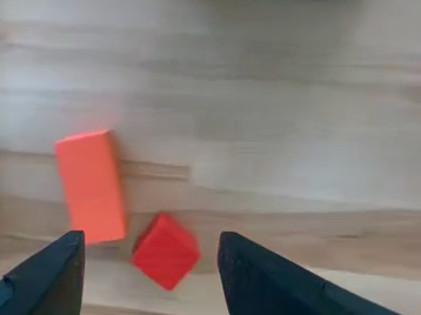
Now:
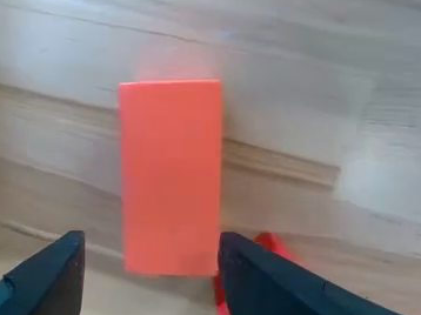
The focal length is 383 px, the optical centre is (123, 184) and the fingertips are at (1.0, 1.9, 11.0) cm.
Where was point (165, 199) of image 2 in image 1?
[87, 198]
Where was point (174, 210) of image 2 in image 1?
[94, 204]
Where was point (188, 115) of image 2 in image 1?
[91, 153]
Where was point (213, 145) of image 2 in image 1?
[110, 168]
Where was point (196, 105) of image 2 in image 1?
[95, 147]
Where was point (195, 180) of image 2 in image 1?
[101, 186]
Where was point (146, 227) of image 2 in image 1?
[81, 215]
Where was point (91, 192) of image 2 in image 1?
[51, 205]
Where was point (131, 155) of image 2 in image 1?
[65, 178]
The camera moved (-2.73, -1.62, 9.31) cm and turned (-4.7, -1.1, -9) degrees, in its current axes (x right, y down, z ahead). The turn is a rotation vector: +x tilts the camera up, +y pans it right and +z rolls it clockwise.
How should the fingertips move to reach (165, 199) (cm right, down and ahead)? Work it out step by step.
In image 1: (87, 198)
Lens distortion: small
Without the rotation = (87, 198) rotated by (4.7, 1.1, 9) degrees = (95, 161)
Shift in x = 95 - 165 = -70 px
Pixels from centre = 95 - 123 = -28 px
Depth = (focal length * move right - pixels from centre * move ahead) / shift = (383 * (-2.73) - (-28) * 9.31) / (-70) = (-1045.59 - (-260.68)) / (-70) = -784.91 / (-70) = 11.2 cm
Right of the camera = (x - centre x) * depth / focal length = (165 - 123) * 11.2 / 383 = 1.2 cm
Down from the camera = (y - centre y) * depth / focal length = (199 - 184) * 11.2 / 383 = 0.4 cm
Offset = (right, down, depth) - fingertips = (1.2, 0.4, 11.2) - (1.0, 1.9, 11.0) = (0.2, -1.5, 0.2) cm
Between the fingers? maybe
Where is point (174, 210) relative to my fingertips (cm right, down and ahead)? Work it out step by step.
In image 1: (94, 204)
Lens distortion: small
Without the rotation = (94, 204) rotated by (4.7, 1.1, 9) degrees = (101, 168)
Shift in x = 101 - 174 = -73 px
Pixels from centre = 101 - 123 = -22 px
Depth = (focal length * move right - pixels from centre * move ahead) / shift = (383 * (-2.73) - (-22) * 9.31) / (-73) = (-1045.59 - (-204.82)) / (-73) = -840.77 / (-73) = 11.5 cm
Right of the camera = (x - centre x) * depth / focal length = (174 - 123) * 11.5 / 383 = 1.5 cm
Down from the camera = (y - centre y) * depth / focal length = (210 - 184) * 11.5 / 383 = 0.8 cm
Offset = (right, down, depth) - fingertips = (1.5, 0.8, 11.5) - (1.0, 1.9, 11.0) = (0.5, -1.1, 0.5) cm
Between the fingers? maybe
